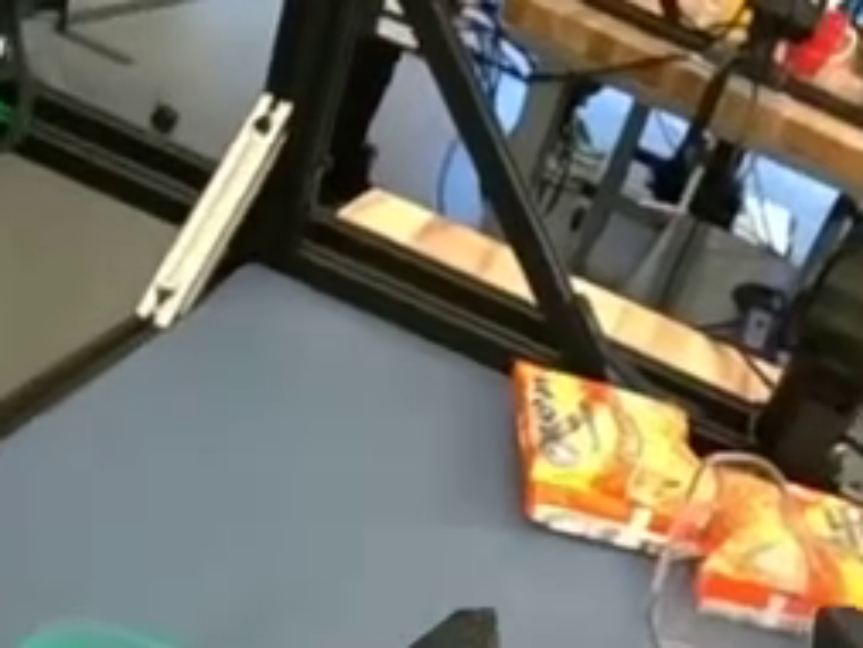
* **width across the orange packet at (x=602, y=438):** 9.5 cm.
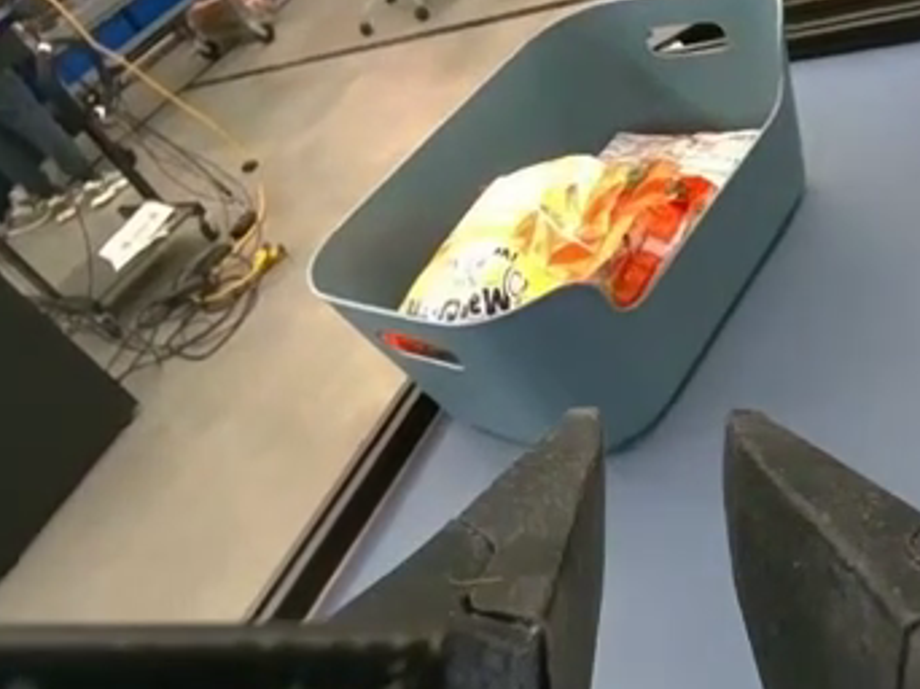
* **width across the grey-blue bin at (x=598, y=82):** 27.2 cm.
